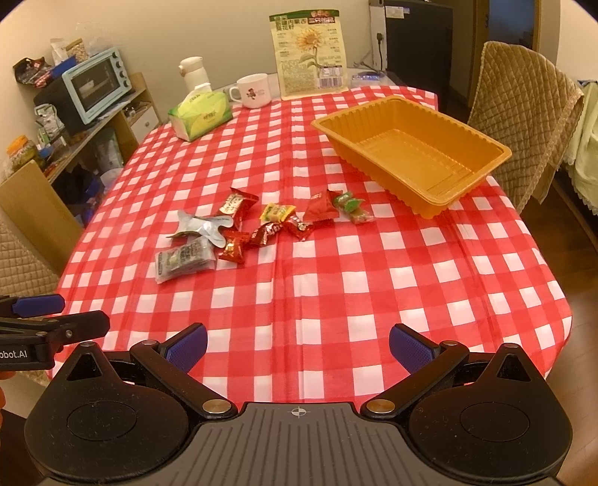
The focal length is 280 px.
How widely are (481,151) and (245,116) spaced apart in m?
0.550

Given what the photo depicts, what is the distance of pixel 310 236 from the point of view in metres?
0.359

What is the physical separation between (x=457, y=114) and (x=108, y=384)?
289.4 cm

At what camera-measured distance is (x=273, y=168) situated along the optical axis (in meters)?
0.468

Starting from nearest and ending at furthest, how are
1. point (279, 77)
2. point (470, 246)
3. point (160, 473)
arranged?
1. point (160, 473)
2. point (470, 246)
3. point (279, 77)

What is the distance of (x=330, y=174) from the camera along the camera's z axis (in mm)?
434

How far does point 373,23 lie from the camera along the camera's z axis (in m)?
0.915

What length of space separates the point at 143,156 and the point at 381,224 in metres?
0.623

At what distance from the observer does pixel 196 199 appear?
1.491 ft

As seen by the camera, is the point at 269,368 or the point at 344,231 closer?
the point at 269,368

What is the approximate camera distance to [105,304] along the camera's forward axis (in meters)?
0.343

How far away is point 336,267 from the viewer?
32.3 cm

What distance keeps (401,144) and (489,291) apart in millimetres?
321

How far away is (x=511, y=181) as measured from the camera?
2.335 ft

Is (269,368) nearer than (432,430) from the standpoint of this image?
No

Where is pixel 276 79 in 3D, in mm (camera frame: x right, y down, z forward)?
(-75, -624, 829)

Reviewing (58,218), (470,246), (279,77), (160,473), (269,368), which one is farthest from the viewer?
(58,218)

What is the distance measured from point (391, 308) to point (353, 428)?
0.813 ft

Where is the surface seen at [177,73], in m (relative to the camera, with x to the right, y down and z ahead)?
(-0.646, -0.986, 1.154)

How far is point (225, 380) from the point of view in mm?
259

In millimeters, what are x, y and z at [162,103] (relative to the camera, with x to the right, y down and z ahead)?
(-777, -885, 1286)

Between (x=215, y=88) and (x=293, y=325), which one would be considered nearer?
(x=293, y=325)

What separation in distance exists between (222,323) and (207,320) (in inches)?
0.80
